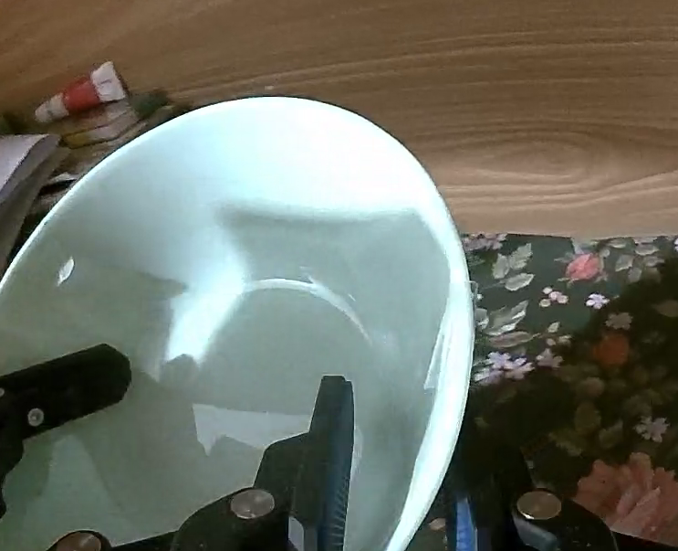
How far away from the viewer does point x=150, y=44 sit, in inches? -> 12.8 in
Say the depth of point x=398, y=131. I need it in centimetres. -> 31.8 cm
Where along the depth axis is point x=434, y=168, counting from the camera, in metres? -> 0.328 m
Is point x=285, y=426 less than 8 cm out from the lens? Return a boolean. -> False
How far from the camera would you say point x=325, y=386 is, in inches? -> 4.3 in
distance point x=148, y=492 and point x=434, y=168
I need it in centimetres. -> 24.6 cm
